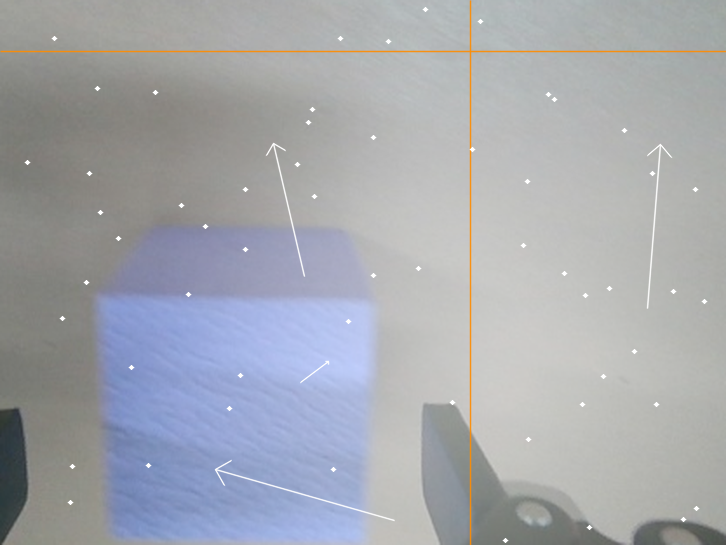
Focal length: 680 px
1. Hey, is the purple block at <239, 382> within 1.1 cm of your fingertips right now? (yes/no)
no
